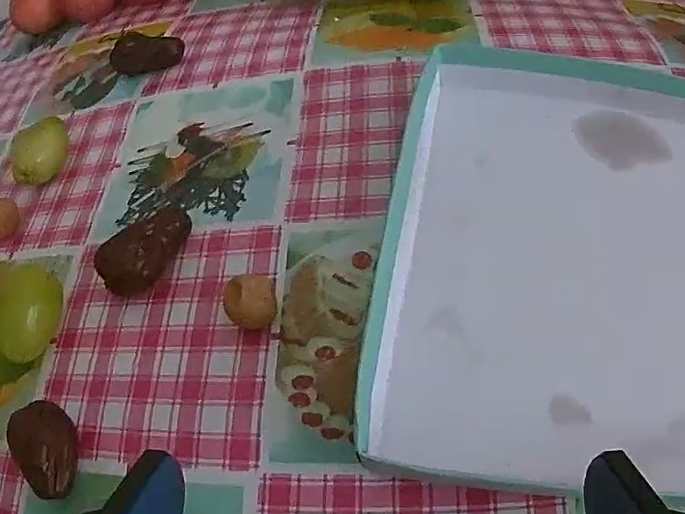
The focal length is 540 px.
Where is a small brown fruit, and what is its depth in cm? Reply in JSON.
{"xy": [249, 297], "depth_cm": 22.7}
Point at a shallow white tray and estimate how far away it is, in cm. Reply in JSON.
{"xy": [667, 270], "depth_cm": 23.5}
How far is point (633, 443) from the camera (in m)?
0.200
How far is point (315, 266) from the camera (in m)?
0.256
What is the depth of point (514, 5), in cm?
35.7
